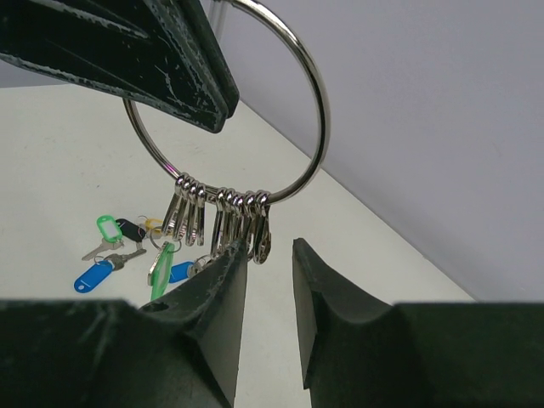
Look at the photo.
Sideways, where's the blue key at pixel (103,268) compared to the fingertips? Left 20.7 cm.
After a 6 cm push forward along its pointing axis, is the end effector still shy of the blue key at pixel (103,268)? Yes.
